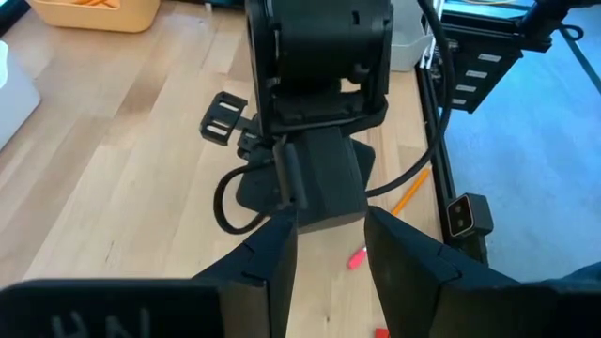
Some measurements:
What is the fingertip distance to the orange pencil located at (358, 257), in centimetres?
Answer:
About 27.1 cm.
